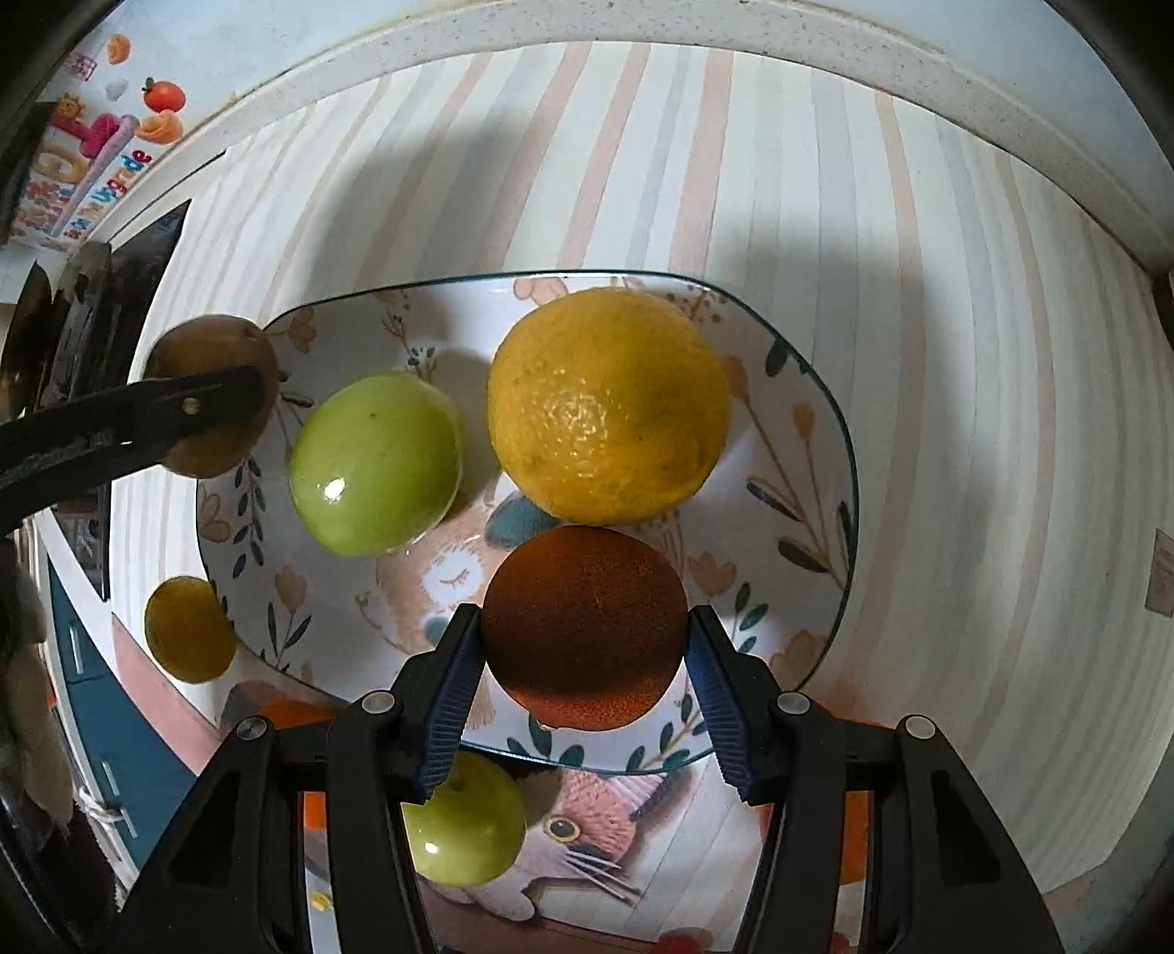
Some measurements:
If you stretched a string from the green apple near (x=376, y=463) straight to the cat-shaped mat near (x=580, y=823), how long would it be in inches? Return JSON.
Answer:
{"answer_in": 6.4}
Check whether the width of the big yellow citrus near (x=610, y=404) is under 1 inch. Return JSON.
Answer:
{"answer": false}
